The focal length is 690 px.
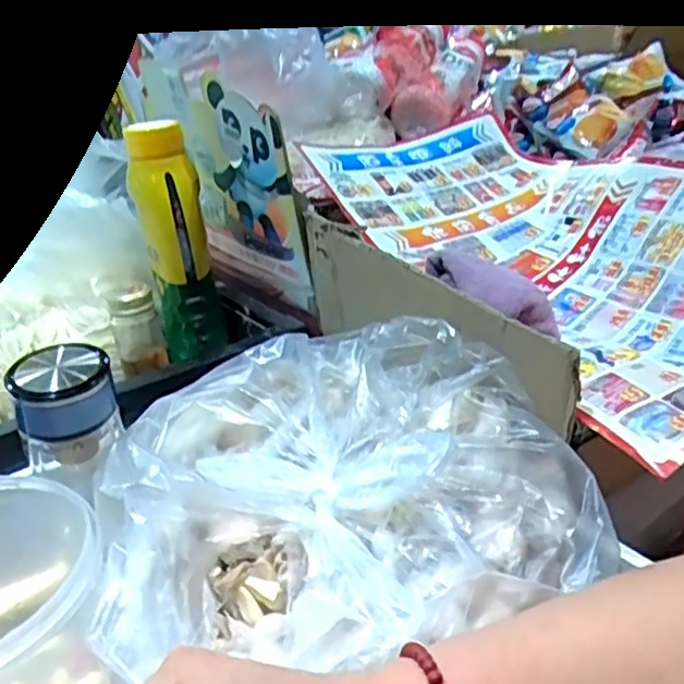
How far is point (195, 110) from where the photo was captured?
0.66 m

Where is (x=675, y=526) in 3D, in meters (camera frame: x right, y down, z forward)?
(0.298, 0.165, 0.616)

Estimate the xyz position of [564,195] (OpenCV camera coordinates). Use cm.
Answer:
(20.7, -13.6, 64.0)

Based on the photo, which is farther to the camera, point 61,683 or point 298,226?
point 298,226

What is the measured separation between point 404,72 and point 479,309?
0.41 metres

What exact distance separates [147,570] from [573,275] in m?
0.41

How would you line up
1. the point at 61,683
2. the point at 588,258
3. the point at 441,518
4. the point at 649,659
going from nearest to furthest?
the point at 649,659 → the point at 441,518 → the point at 61,683 → the point at 588,258

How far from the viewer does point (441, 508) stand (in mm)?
364

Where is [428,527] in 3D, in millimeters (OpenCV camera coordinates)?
(46, 98, 365)

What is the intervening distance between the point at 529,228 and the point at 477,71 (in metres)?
0.28

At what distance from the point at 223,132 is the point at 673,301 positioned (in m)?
0.41

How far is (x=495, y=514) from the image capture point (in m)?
0.38

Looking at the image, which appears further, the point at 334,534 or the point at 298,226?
the point at 298,226

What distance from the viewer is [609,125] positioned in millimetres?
708

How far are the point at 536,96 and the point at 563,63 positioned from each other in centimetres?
8.2

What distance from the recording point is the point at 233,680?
25.2cm

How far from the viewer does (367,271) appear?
53.5 cm

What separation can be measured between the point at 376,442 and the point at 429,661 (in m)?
0.16

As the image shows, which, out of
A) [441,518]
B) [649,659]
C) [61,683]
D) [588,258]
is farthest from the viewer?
[588,258]

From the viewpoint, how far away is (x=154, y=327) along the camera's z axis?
0.61 meters

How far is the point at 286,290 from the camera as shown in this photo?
0.68m

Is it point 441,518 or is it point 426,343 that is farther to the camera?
point 426,343

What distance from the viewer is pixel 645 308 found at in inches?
20.63
